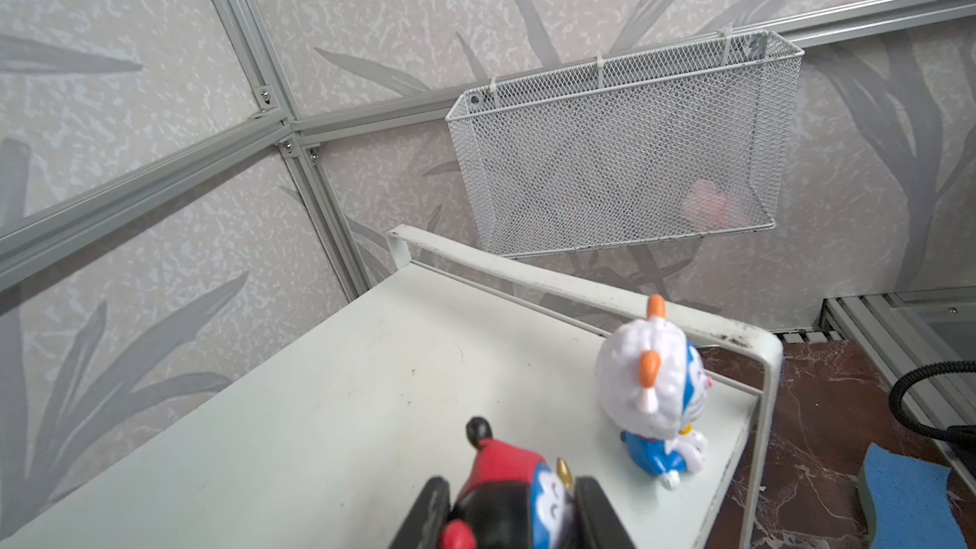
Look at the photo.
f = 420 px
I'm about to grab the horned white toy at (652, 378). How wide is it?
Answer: ~2.6 centimetres
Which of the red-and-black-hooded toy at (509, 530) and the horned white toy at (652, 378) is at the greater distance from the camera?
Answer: The horned white toy
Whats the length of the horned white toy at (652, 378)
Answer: ~4.8 centimetres
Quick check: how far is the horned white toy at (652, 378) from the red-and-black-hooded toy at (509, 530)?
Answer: ~4.5 centimetres
